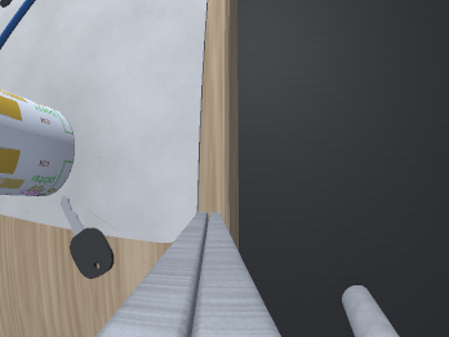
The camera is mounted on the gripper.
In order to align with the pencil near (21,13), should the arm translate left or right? Left.
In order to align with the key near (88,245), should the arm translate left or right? Left.
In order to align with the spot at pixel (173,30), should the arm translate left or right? Left.
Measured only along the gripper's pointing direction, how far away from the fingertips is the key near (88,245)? I'd say 3.6 centimeters.
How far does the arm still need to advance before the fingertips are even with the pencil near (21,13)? Roughly 12.9 centimeters ahead of the tips.
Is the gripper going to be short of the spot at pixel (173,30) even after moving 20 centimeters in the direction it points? No.
